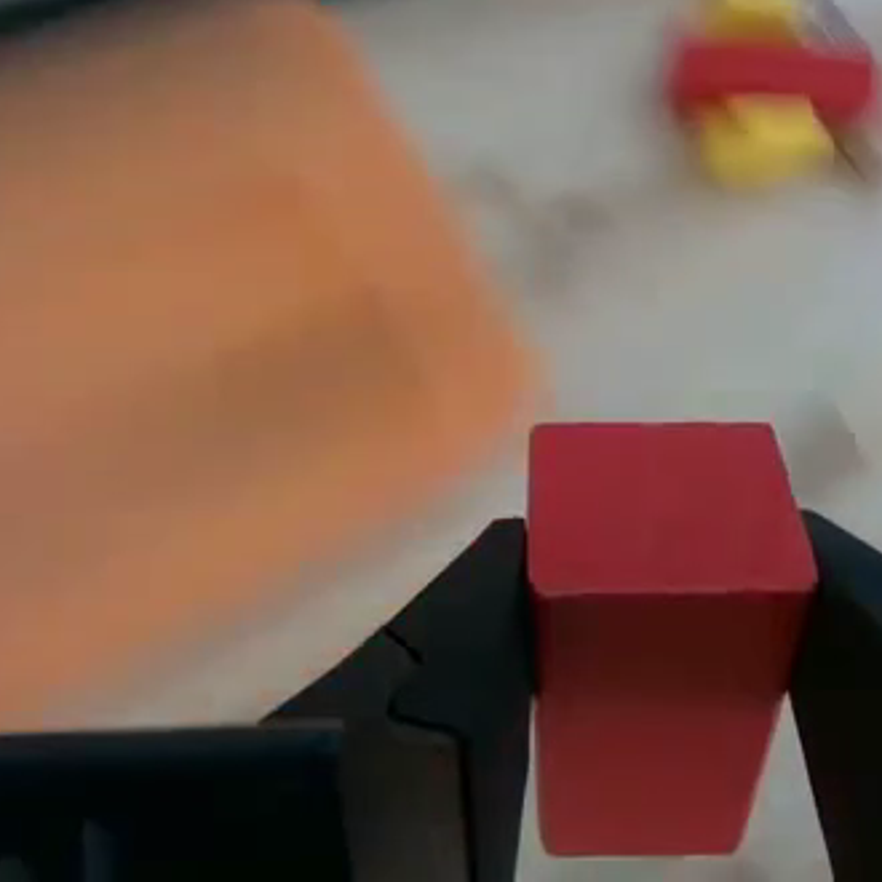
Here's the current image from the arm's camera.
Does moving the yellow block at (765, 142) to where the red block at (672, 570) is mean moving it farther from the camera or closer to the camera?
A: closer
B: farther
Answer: A
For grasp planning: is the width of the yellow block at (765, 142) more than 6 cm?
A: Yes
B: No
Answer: B
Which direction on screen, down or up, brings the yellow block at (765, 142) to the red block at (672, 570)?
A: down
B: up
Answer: A
